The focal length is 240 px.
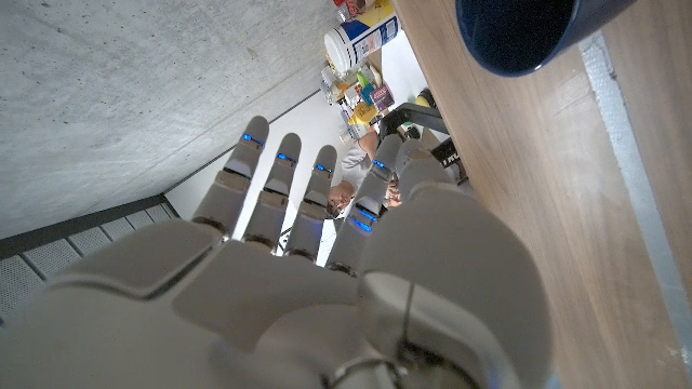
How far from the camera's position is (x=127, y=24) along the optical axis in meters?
0.477

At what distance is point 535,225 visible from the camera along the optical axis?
1.226 ft

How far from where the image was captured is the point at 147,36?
53.3cm

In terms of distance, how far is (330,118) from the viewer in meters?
2.214

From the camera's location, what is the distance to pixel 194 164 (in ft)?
6.119

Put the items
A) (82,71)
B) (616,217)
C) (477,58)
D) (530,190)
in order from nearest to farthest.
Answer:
(477,58)
(616,217)
(530,190)
(82,71)

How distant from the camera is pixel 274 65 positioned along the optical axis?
3.529ft

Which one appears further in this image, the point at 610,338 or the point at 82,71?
the point at 82,71

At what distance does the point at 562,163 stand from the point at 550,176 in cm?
2.7

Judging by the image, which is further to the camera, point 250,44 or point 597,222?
point 250,44

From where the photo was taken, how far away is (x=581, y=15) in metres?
0.114

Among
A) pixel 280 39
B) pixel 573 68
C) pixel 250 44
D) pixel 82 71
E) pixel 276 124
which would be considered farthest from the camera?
pixel 276 124

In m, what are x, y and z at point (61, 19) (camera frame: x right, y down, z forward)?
(-0.468, -0.279, 0.402)

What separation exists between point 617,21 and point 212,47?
83.5 centimetres

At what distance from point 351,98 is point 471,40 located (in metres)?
1.099

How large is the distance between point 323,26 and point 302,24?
0.161 m

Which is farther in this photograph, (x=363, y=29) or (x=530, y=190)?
(x=363, y=29)

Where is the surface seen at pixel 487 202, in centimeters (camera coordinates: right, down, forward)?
(28.4, 0.4, 46.8)

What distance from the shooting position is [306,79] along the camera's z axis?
1.581 m

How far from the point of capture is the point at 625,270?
0.276 metres

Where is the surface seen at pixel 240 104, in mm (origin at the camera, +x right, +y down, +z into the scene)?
(-534, -471, 1270)

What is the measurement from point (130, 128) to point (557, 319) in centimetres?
129.3

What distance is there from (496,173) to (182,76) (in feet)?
2.901
